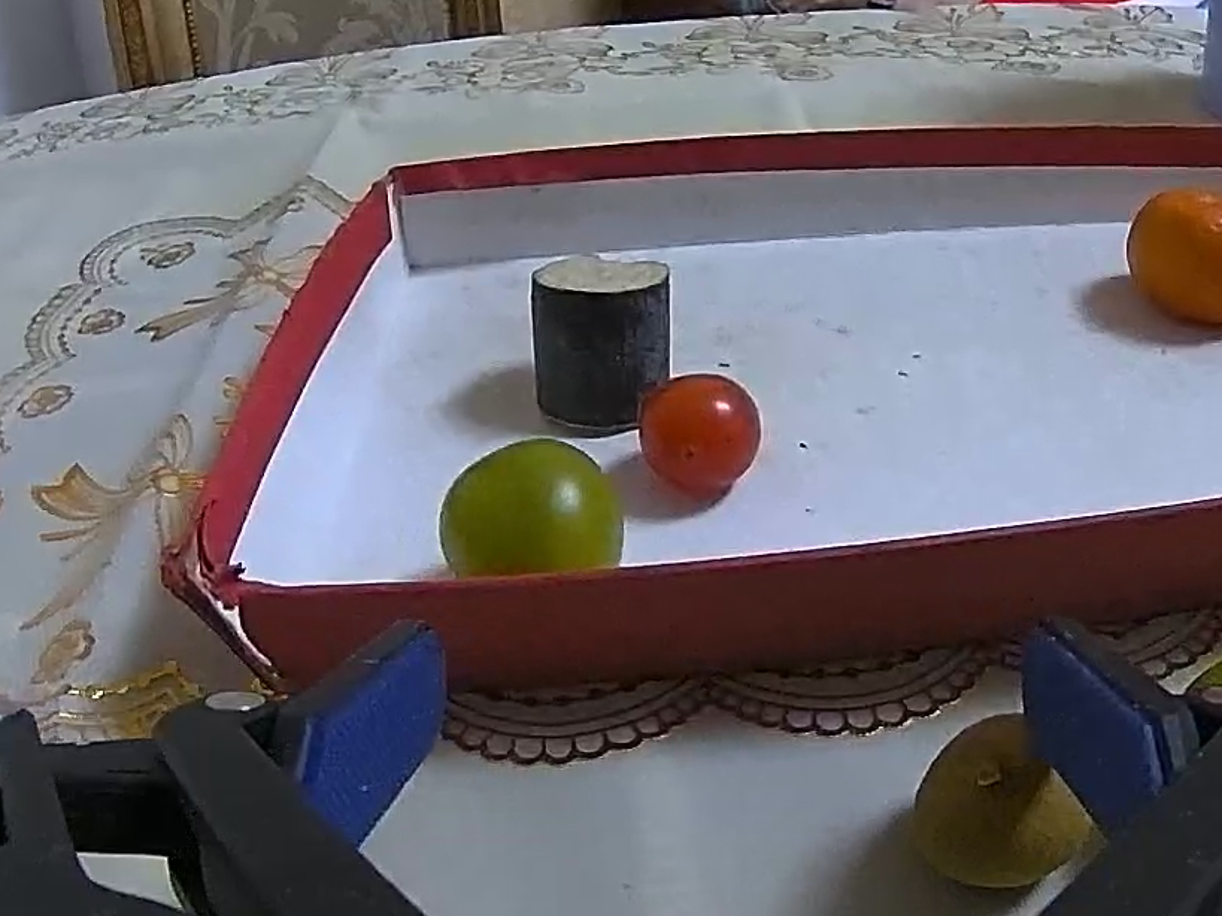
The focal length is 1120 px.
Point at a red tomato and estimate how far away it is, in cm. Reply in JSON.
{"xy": [699, 434], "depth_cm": 23.4}
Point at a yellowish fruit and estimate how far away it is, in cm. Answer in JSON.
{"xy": [987, 827], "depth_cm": 14.9}
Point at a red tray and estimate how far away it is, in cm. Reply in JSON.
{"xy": [897, 595], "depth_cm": 18.5}
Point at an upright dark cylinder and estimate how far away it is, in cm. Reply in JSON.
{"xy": [602, 345], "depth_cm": 25.9}
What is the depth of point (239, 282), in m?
0.350
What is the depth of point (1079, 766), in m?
0.117
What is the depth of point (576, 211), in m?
0.342
